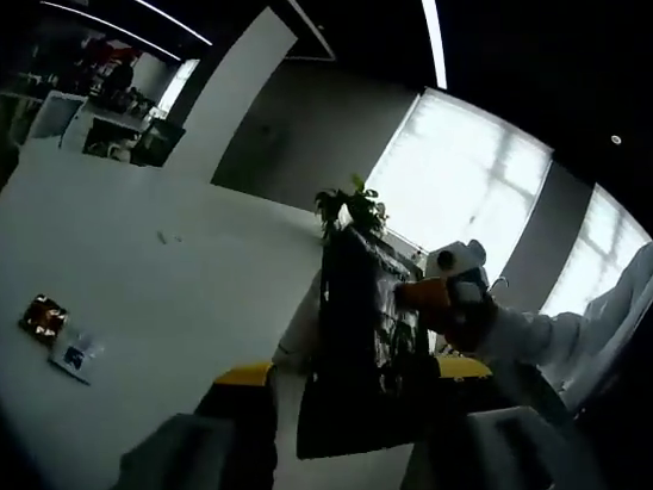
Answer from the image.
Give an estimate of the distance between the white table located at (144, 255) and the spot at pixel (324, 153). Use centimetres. 280 centimeters
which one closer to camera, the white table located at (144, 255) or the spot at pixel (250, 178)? the white table located at (144, 255)
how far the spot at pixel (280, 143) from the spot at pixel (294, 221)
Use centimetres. 225 centimeters
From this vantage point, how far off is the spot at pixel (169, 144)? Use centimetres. 165 centimeters
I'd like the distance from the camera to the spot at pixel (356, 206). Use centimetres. 118 centimeters
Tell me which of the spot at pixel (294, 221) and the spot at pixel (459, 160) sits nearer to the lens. the spot at pixel (294, 221)
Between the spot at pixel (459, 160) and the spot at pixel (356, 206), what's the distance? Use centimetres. 187 centimeters
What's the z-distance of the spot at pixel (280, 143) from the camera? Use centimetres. 317 centimeters
